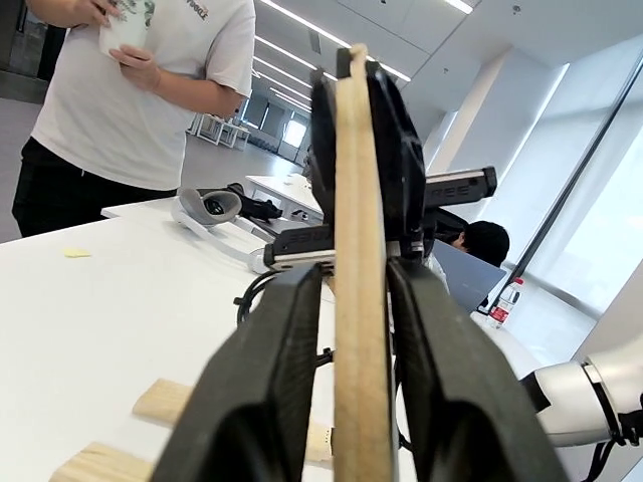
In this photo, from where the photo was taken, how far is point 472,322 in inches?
2.49

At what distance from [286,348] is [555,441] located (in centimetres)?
33.0

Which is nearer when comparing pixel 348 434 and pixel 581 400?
pixel 348 434

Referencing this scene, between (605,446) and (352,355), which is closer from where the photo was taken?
(352,355)

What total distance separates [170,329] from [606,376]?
53.7cm

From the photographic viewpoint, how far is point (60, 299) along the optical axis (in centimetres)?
42.0

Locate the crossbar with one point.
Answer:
[361,330]

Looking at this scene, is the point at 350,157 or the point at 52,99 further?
the point at 52,99

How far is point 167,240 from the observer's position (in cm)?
72.2

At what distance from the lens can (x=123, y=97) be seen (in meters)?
0.819

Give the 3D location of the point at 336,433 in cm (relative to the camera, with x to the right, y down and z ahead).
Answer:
(-0.1, 4.0, 6.9)

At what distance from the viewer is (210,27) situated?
2.720ft

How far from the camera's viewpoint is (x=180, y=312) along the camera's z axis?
0.505 m

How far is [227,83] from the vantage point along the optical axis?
885mm

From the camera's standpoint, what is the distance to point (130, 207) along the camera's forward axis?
0.810 meters

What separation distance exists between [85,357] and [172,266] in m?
0.282

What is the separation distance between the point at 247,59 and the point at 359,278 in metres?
1.049

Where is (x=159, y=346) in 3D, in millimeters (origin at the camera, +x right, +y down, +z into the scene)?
(-251, 126, 421)
